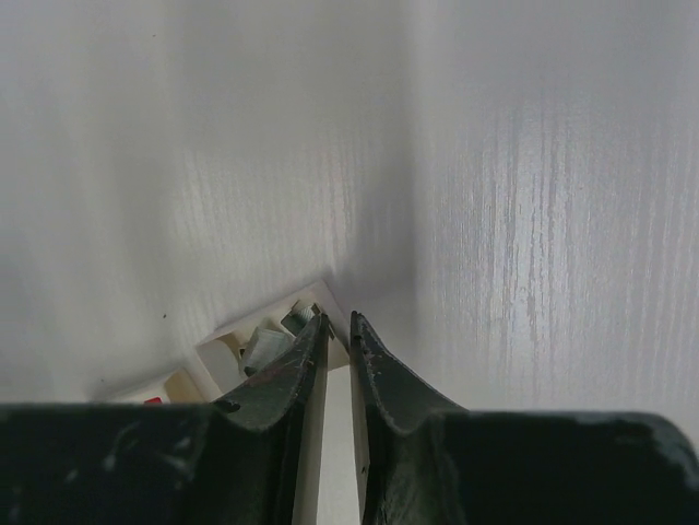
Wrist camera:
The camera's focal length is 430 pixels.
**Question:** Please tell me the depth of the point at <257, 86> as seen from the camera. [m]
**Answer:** 0.141 metres

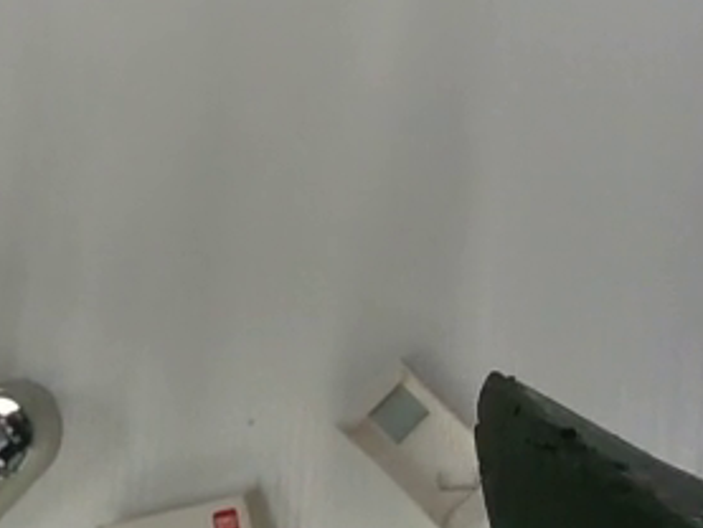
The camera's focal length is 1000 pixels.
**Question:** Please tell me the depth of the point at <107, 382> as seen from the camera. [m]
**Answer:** 0.347 metres

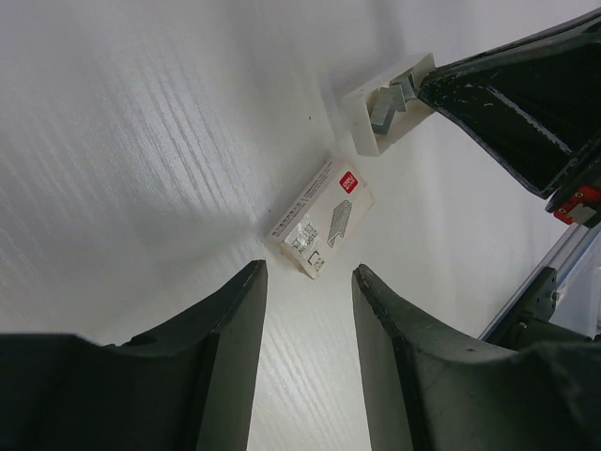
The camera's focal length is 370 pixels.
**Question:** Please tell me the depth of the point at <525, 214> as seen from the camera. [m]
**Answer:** 0.362 metres

